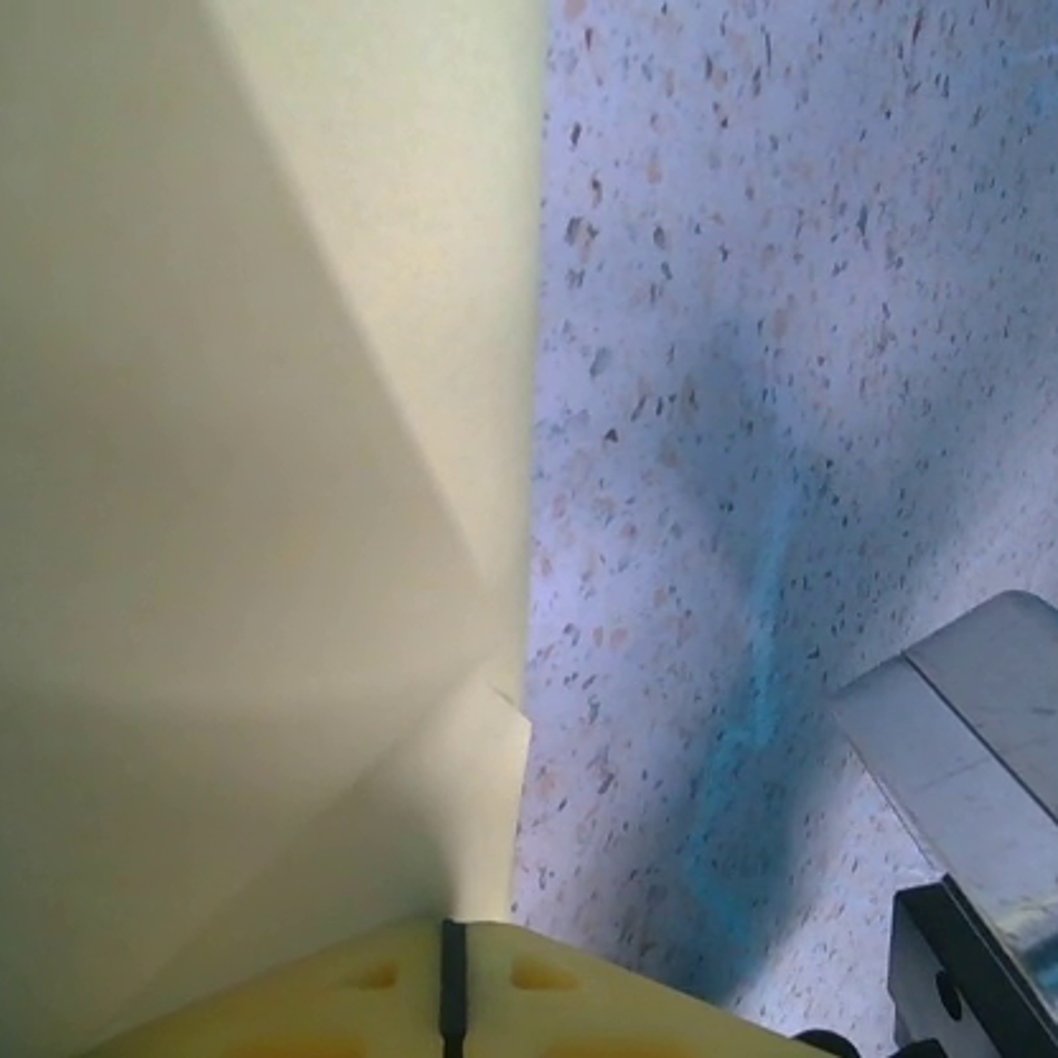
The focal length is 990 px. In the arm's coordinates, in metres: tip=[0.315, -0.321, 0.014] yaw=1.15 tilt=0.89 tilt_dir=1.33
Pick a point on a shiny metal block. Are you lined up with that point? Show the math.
Shiny metal block: pixel (1051, 815)
Where the gripper would land, going straight down: (411, 949)
Error right in the image ≈ 0.027 m
Error up in the image ≈ 0.021 m
Image right, in the arm's axes = (cos(yaw), sin(yaw)) = (cos(1.15), sin(1.15)) = (0.408, 0.913)
Image up, in the arm's axes = (-sin(yaw), cos(yaw)) = (-0.913, 0.408)
Move = error right × image right + error up × image up = 0.027 × (0.408, 0.913) + 0.021 × (-0.913, 0.408) = (-0.008, 0.033) m
New position = tip + move = (0.315, -0.321) + (-0.008, 0.033) = (0.307, -0.288) m
Distance to move = √((-0.008)² + 0.033²) = 0.034 m
Lined up (within 0.02 m)? 0.034 ≥ 0.02, so no
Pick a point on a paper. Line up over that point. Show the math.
Paper: pixel (136, 484)
Where the gripper would land, going straight down: (411, 949)
Error right in the image ≈ -0.026 m
Error up in the image ≈ 0.051 m
Image right, in the arm's axes = (cos(yaw), sin(yaw)) = (cos(1.15), sin(1.15)) = (0.408, 0.913)
Image up, in the arm's axes = (-sin(yaw), cos(yaw)) = (-0.913, 0.408)
Move = error right × image right + error up × image up = -0.026 × (0.408, 0.913) + 0.051 × (-0.913, 0.408) = (-0.057, -0.003) m
New position = tip + move = (0.315, -0.321) + (-0.057, -0.003) = (0.258, -0.324) m
Distance to move = √((-0.057)² + (-0.003)²) = 0.057 m
Lined up before the move (within 0.02 m)? 0.057 ≥ 0.02, so no
